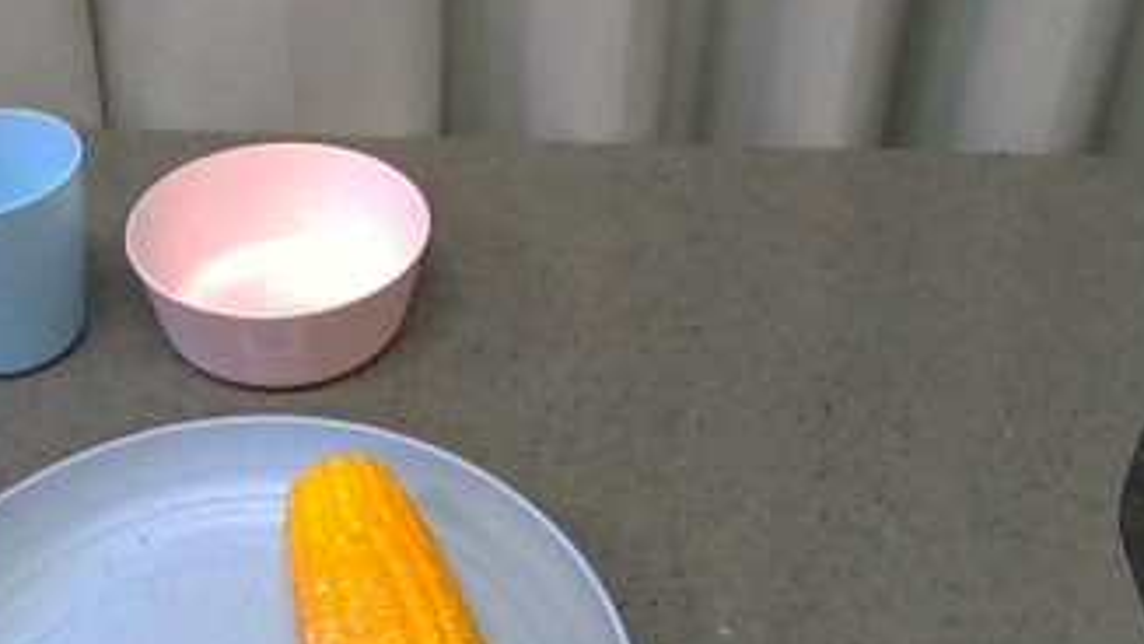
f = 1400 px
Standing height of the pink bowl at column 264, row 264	0.043 metres
